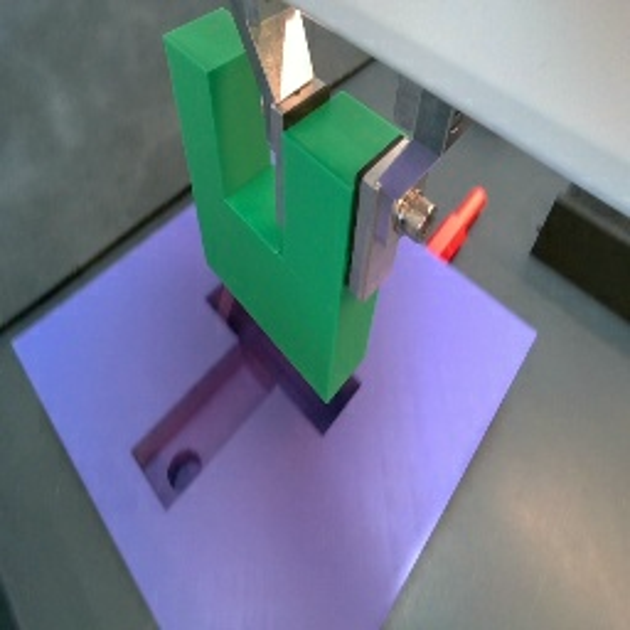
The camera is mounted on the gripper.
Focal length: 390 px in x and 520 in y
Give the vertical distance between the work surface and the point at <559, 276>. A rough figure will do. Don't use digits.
zero centimetres

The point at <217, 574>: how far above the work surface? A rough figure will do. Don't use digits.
five centimetres

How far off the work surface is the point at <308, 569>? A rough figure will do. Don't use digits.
five centimetres

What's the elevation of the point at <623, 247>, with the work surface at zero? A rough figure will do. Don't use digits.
four centimetres

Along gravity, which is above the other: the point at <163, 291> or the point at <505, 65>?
the point at <505, 65>

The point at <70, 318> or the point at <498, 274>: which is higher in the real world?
the point at <70, 318>

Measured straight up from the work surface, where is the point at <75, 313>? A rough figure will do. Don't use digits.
five centimetres

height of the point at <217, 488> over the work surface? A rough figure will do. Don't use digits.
five centimetres

